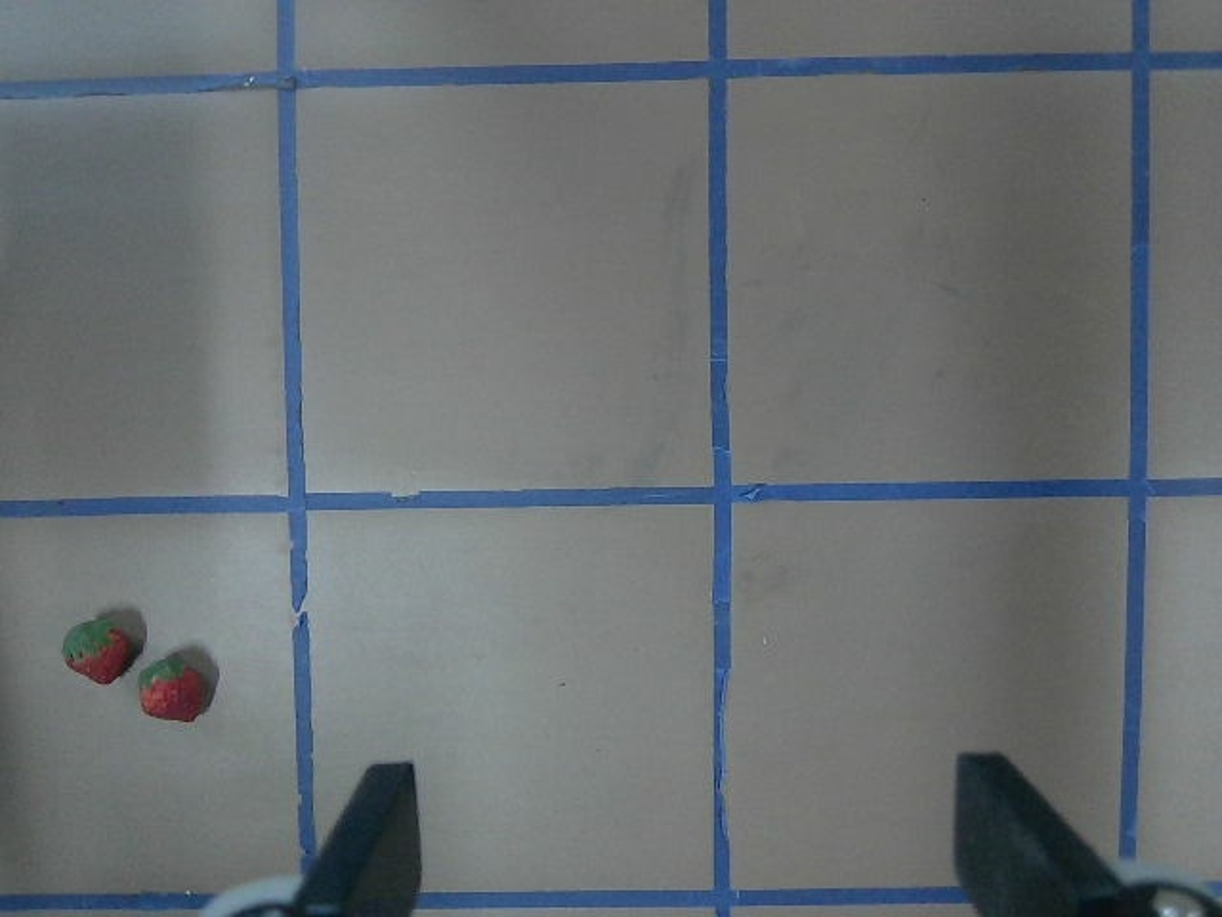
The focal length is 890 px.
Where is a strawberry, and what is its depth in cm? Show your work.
Pixel: (100, 650)
Edge pixels: (71, 629), (125, 671)
Size in pixels = √((125 − 71)² + (671 − 629)²) = 68 px
True size ≈ 3.8 cm
Depth = focal length × true size / size in pixels = 890 × 3.8 / 68 = 49.7 cm
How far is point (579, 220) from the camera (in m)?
0.492
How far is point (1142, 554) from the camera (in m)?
0.500
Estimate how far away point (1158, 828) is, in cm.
51.0
